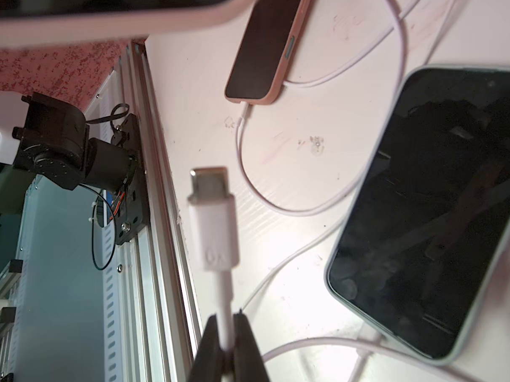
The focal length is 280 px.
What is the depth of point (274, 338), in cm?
20.9
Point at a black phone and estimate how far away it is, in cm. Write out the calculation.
Location: (475, 120)
Edge pixels: (383, 332), (497, 68)
Apparent span = sqrt((497 - 383)^2 + (332 - 68)^2) = 288 px
Actual span: about 14.8 cm
Distance = focal length * actual span / apparent span = 280 * 14.8 / 288 = 14.4 cm
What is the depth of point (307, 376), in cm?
18.7
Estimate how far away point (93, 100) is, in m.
0.66
